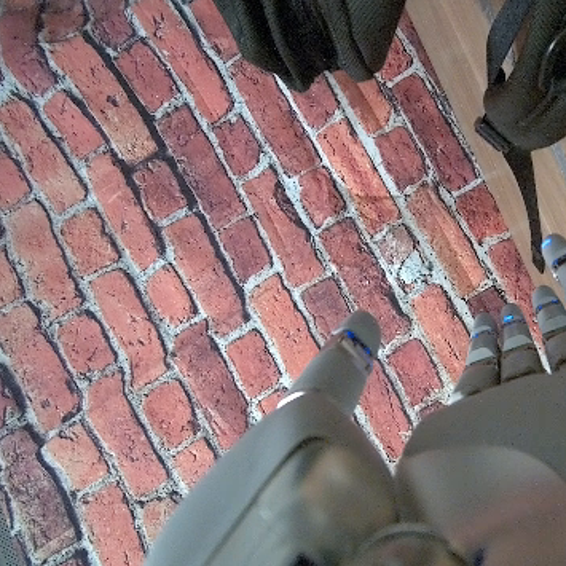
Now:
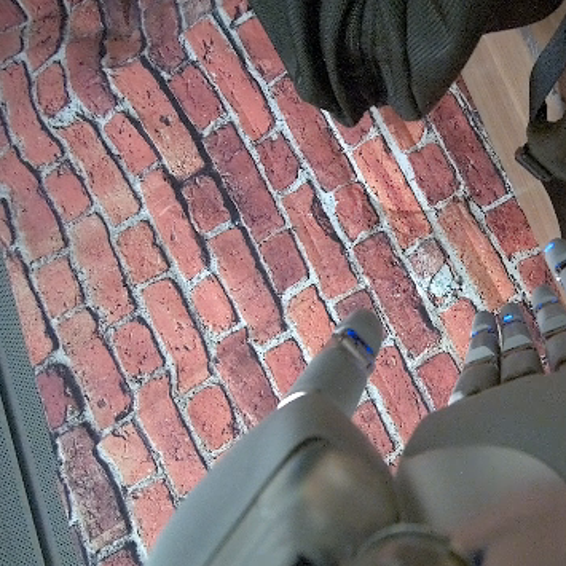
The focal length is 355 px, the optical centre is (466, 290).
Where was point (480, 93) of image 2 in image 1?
[448, 77]
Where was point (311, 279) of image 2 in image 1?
[275, 268]
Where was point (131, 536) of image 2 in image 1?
[82, 543]
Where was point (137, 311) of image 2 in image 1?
[85, 305]
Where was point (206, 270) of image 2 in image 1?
[161, 259]
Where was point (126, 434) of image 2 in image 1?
[75, 435]
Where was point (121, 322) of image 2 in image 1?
[67, 317]
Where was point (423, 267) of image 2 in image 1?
[392, 253]
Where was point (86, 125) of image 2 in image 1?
[23, 104]
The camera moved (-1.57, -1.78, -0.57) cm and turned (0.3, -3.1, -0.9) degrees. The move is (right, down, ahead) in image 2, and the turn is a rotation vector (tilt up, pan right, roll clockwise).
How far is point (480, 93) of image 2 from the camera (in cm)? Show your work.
Match in image 1: (448, 77)
Lens distortion: small, but non-square pixels can throw off triangulation
Depth by eye ≈ 51.7 cm
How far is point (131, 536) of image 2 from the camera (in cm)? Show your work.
Match in image 1: (82, 543)
Lens distortion: small, but non-square pixels can throw off triangulation
Depth by eye ≈ 54.4 cm
